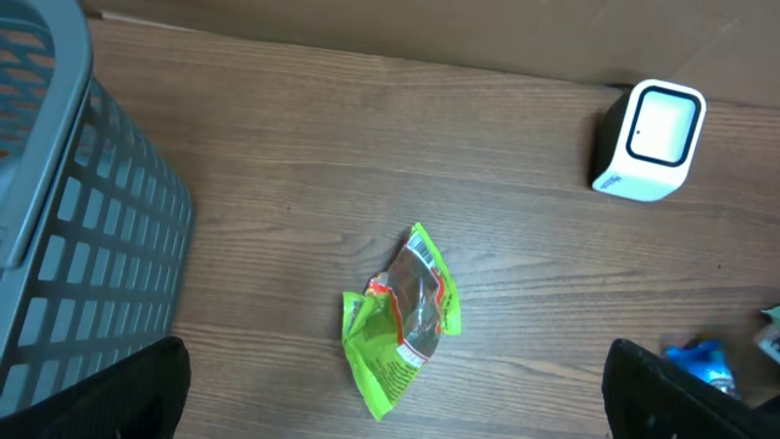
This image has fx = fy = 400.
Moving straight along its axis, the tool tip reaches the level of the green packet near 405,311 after 10 inches.
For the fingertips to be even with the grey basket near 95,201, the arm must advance 7 inches.
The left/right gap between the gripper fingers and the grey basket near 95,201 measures 8 inches left.
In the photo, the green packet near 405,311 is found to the right of the gripper.
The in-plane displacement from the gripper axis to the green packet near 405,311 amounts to 1 inch right and 7 inches down.
